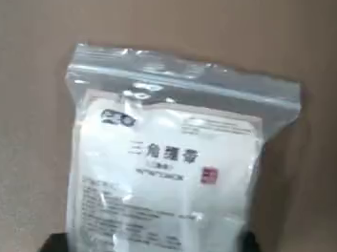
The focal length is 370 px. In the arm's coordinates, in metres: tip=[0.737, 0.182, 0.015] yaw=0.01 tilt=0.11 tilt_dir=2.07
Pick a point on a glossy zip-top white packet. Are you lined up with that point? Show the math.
Glossy zip-top white packet: pixel (165, 207)
Going straight down, the gripper lands at: (154, 242)
Gap right in the image ≈ 0.006 m
Gap up in the image ≈ 0.021 m
Image right, in the arm's axes = (cos(yaw), sin(yaw)) = (cos(0.01), sin(0.01)) = (1.000, 0.010)
Image up, in the arm's axes = (-sin(yaw), cos(yaw)) = (-0.010, 1.000)
Move = gap right × image right + gap up × image up = 0.006 × (1.000, 0.010) + 0.021 × (-0.010, 1.000) = (0.006, 0.021) m
Target = tip + move = (0.737, 0.182) + (0.006, 0.021) = (0.743, 0.203) m
Distance to move = √(0.006² + 0.021²) = 0.022 m
Lined up (within 0.02 m)? 0.022 ≥ 0.02, so no
